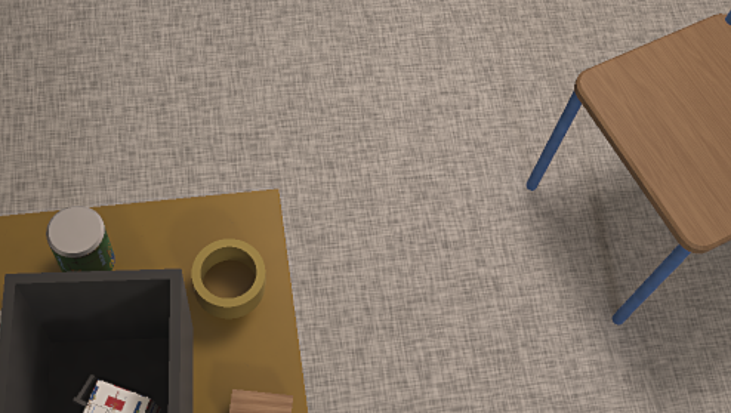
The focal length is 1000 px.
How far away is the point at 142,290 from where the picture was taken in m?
1.201

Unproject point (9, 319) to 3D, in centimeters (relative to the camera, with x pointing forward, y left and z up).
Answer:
(113.4, 40.1, -12.7)

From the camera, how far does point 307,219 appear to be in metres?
2.343

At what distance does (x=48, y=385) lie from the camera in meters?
1.321

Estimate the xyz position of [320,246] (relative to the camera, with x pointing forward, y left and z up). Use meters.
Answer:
(2.317, 0.104, -0.092)

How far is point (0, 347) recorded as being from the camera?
1119 millimetres

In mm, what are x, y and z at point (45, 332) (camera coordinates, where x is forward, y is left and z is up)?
(1309, 417, -164)

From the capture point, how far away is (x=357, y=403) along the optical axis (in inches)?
85.28

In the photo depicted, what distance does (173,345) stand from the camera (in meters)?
1.138

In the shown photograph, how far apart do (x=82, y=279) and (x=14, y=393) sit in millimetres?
147

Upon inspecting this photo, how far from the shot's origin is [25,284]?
45.61 inches

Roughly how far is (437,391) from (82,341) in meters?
1.023

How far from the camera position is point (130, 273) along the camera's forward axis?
1.171 m

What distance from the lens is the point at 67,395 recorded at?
1.319 m
